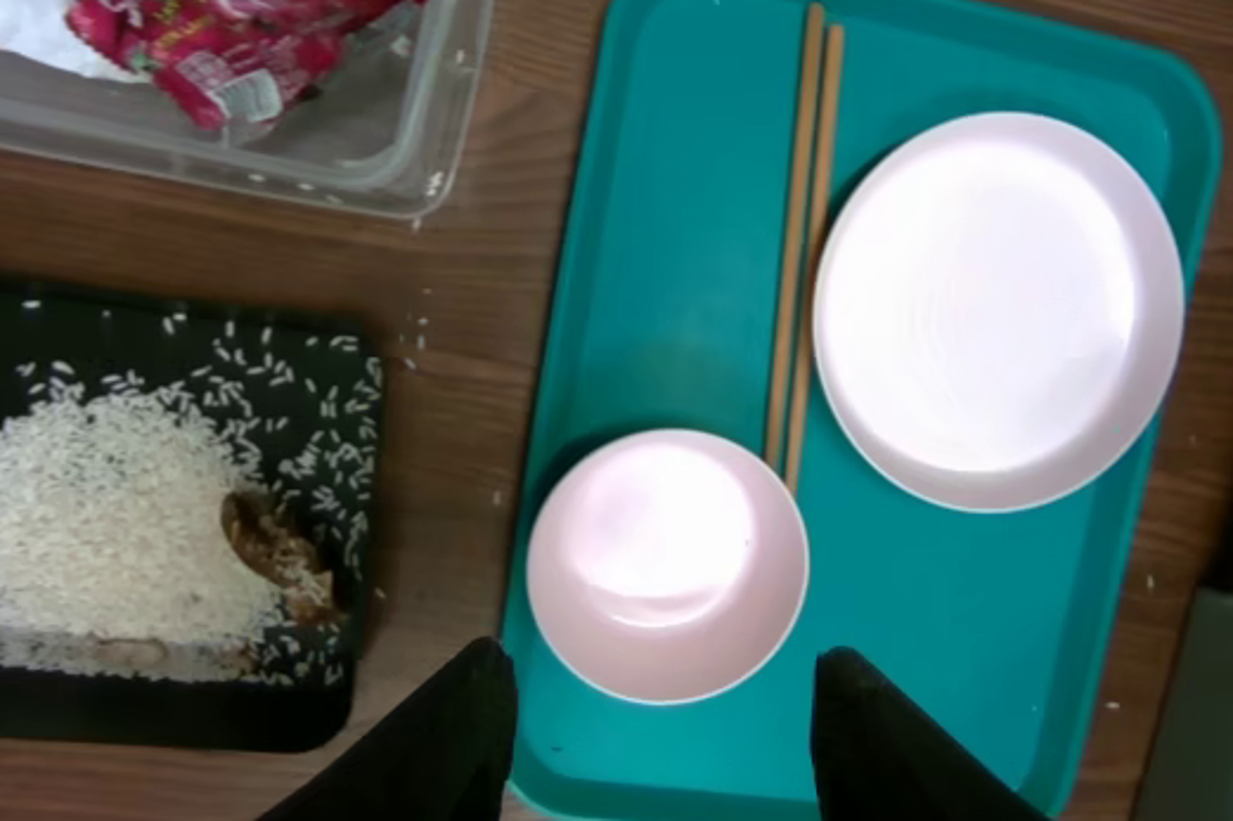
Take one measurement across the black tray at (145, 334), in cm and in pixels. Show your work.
Physical span: about 19.6 cm
Endpoints: (121, 744), (147, 300)
Apparent span = sqrt((147 - 121)^2 + (744 - 300)^2) = 445 px
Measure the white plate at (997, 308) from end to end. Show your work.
Physical span: about 19.0 cm
Endpoints: (998, 112), (998, 512)
Apparent span = 512 - 112 = 400 px
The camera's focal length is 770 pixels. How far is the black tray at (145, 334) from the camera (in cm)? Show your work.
Depth = focal length * physical span / apparent span = 770 * 19.6 / 445 = 33.9 cm
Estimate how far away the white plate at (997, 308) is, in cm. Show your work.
Depth = focal length * physical span / apparent span = 770 * 19.0 / 400 = 36.6 cm
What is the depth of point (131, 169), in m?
0.321
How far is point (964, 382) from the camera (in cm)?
37.8
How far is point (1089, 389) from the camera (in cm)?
38.5
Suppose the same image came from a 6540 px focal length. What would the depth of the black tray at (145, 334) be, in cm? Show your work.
Depth = focal length * physical span / apparent span = 6540 * 19.6 / 445 = 288.1 cm
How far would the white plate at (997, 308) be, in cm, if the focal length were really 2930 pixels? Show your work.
Depth = focal length * physical span / apparent span = 2930 * 19.0 / 400 = 139.2 cm
